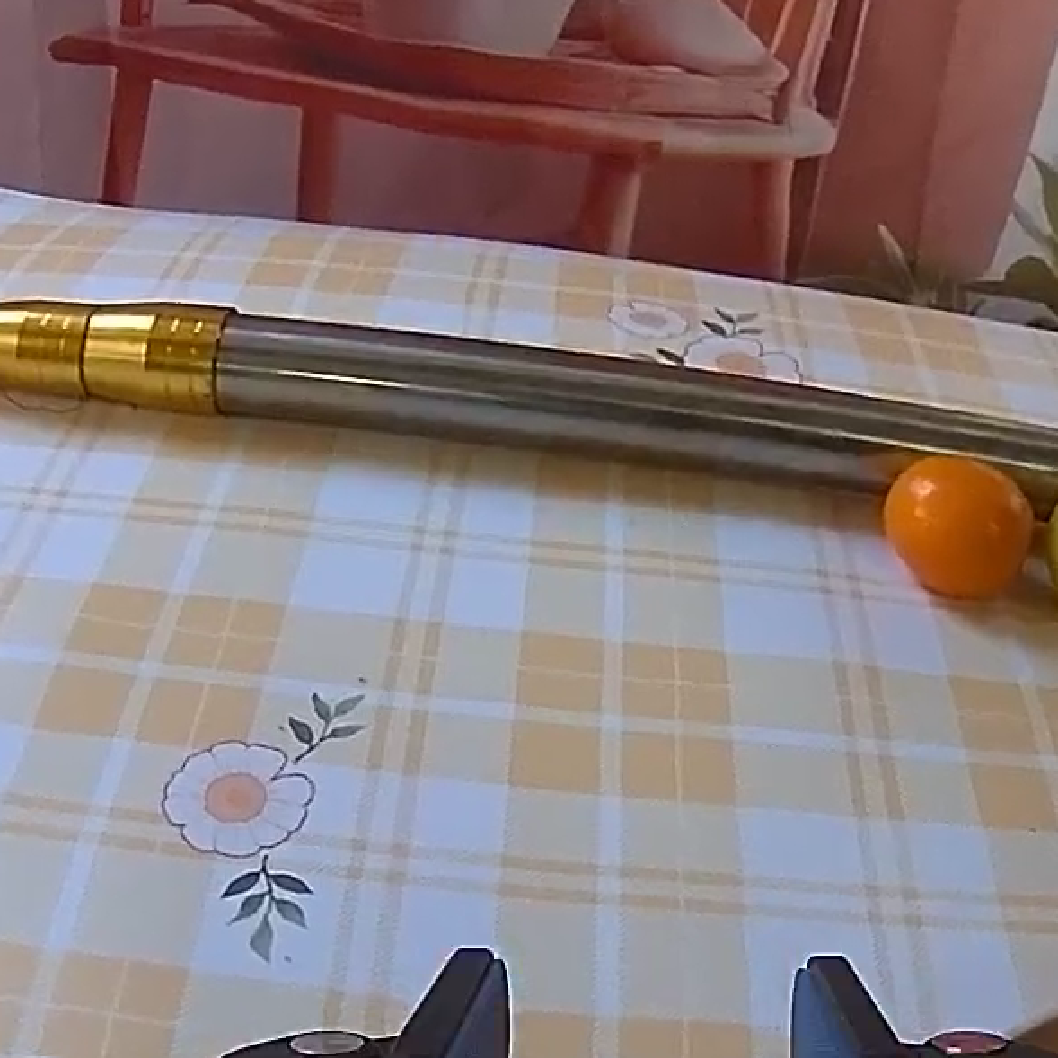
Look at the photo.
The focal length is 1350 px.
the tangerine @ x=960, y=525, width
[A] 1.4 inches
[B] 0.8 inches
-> [A] 1.4 inches
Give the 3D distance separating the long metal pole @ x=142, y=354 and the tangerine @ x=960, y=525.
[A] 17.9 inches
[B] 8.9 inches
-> [B] 8.9 inches
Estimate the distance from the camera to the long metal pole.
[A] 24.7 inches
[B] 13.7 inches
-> [B] 13.7 inches
